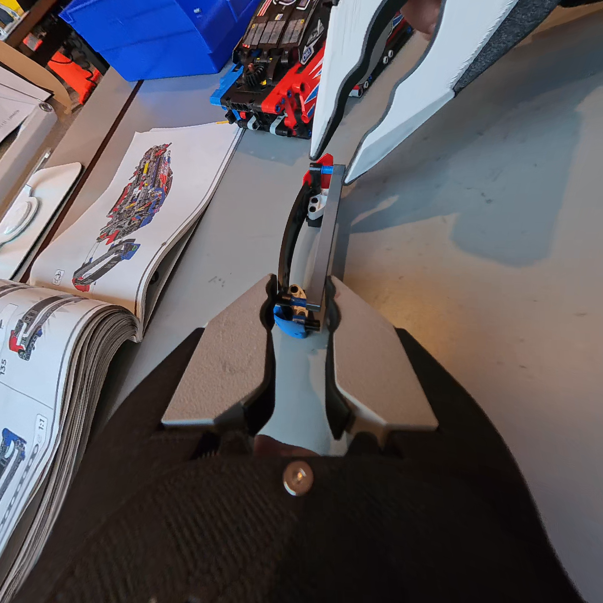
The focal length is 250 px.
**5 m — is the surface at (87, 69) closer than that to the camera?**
yes

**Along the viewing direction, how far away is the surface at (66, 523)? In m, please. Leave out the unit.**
0.047

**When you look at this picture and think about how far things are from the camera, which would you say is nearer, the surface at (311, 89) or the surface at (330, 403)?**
surface at (330, 403)

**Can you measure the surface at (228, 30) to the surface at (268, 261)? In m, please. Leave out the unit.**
0.366

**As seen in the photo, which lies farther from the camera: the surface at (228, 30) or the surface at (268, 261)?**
surface at (228, 30)

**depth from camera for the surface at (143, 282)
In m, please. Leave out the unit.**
0.213

